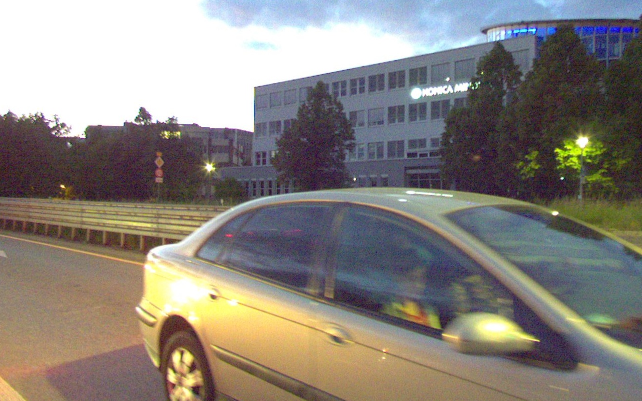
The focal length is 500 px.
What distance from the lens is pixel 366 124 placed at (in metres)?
54.8

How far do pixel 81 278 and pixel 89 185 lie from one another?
66.9 meters

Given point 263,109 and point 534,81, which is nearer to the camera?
point 534,81

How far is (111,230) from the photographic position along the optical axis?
12.9 metres

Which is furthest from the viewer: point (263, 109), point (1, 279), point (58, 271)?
point (263, 109)

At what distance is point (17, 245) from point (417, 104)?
42.3 meters

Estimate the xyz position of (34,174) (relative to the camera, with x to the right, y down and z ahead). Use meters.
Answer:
(-29.17, -2.62, 53.22)

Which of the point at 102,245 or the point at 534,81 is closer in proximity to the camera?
the point at 102,245

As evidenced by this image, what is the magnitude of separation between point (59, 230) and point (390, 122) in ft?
138

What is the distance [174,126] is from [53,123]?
1067 inches

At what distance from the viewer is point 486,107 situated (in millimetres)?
33448

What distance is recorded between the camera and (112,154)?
65715mm

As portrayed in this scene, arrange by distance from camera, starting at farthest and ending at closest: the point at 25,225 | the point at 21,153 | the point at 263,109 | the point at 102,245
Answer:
1. the point at 263,109
2. the point at 21,153
3. the point at 25,225
4. the point at 102,245

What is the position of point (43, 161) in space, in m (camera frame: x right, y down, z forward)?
(-28.72, -3.93, 53.97)

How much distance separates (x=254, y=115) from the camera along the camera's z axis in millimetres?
66644

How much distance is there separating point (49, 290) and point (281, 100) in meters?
57.0

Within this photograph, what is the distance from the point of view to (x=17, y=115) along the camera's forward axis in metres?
58.4

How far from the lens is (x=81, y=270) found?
9888 mm

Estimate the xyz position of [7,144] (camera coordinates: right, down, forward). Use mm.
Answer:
(-31517, -5588, 52750)

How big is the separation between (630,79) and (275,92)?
4369 cm

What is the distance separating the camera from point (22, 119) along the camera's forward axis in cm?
5619

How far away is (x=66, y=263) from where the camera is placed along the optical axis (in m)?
10.8

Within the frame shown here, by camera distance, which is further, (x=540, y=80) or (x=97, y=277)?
(x=540, y=80)
